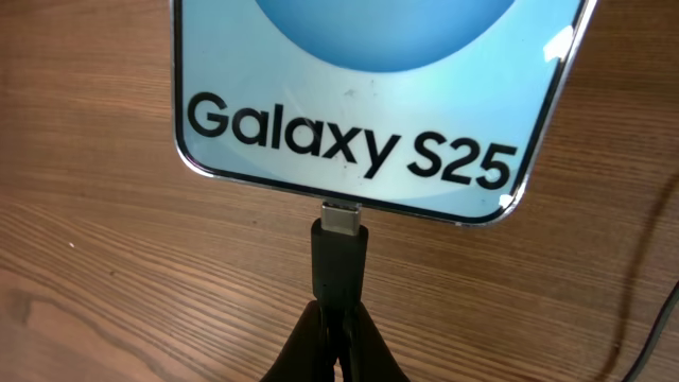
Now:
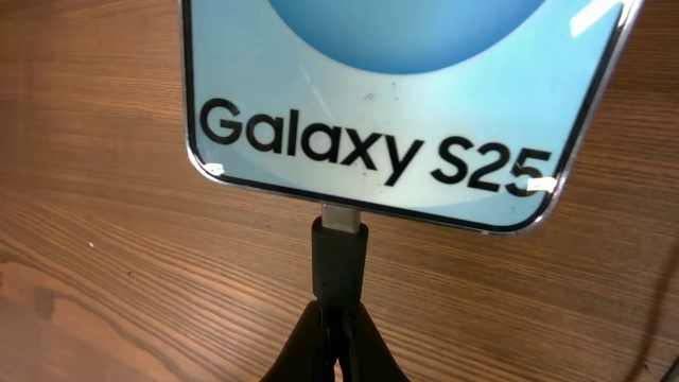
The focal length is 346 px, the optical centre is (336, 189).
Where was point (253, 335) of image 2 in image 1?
[239, 333]
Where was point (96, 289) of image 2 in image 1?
[76, 290]
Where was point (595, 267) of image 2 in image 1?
[569, 256]
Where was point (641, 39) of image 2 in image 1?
[606, 41]
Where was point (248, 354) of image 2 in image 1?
[234, 352]
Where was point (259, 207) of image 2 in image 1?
[245, 203]
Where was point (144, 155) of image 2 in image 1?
[128, 153]
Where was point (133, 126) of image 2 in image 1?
[116, 124]
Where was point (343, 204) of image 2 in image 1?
moved
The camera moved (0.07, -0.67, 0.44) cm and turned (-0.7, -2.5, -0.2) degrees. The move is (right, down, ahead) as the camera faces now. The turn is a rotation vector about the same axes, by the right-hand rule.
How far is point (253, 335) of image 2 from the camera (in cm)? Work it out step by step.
In image 1: (239, 333)
Lens distortion: small
Without the rotation = (239, 333) rotated by (0.7, 2.5, 0.2) degrees = (255, 326)
Shift in y = 326 - 335 = -9 px, too small to triangulate
Estimated depth ≈ 30.4 cm
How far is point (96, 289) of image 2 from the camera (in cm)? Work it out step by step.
In image 1: (76, 290)
Lens distortion: small
Without the rotation = (76, 290) rotated by (0.7, 2.5, 0.2) degrees = (99, 282)
Shift in y = 282 - 289 = -7 px, too small to triangulate
Estimated depth ≈ 38.8 cm
